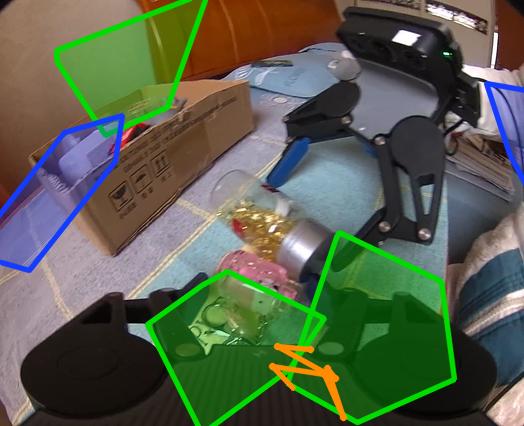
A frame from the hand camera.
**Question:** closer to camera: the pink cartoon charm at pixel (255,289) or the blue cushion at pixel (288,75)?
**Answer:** the pink cartoon charm

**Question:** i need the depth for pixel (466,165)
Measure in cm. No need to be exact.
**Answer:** 41 centimeters

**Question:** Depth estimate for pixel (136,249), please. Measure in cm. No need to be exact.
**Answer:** 19 centimeters

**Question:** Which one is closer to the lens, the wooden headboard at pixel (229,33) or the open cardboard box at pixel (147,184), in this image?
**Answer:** the open cardboard box

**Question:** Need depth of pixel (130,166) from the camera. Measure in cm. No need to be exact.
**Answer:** 17 centimeters

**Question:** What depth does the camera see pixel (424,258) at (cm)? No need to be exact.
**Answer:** 17 centimeters

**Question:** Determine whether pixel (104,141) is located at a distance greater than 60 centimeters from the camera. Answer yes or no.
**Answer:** no

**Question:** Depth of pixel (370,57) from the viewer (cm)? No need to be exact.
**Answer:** 14 centimeters

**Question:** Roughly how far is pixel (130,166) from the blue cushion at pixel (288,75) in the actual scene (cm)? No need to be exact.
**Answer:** 77 centimeters

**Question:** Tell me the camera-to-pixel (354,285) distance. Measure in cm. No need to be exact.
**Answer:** 16 centimeters

